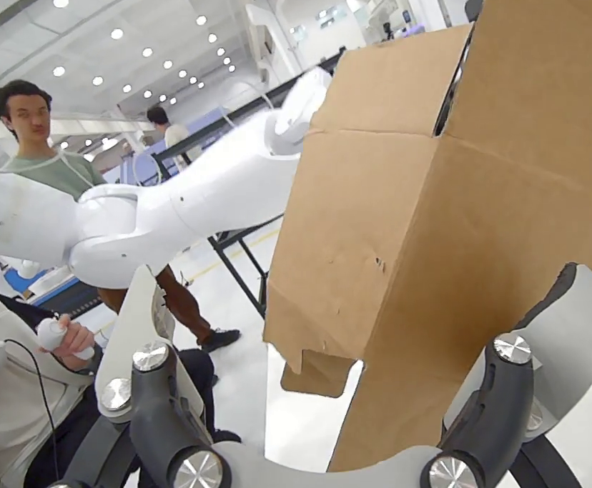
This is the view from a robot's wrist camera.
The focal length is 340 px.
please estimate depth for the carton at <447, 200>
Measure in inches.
4.0 in

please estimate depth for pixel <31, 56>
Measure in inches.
176.6 in

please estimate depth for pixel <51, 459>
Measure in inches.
32.6 in

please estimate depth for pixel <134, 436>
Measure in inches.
3.0 in

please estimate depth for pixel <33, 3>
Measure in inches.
148.8 in

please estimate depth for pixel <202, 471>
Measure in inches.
2.4 in

